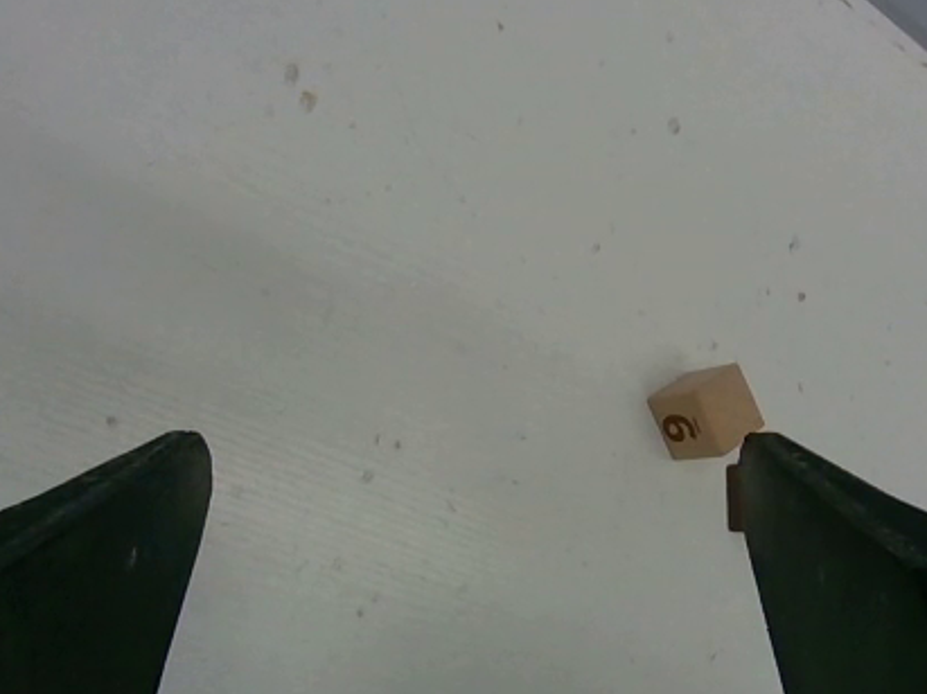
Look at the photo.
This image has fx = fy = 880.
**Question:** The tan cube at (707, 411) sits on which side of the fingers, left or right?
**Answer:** Right

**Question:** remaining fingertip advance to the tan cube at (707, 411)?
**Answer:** Approximately 13.8 centimeters

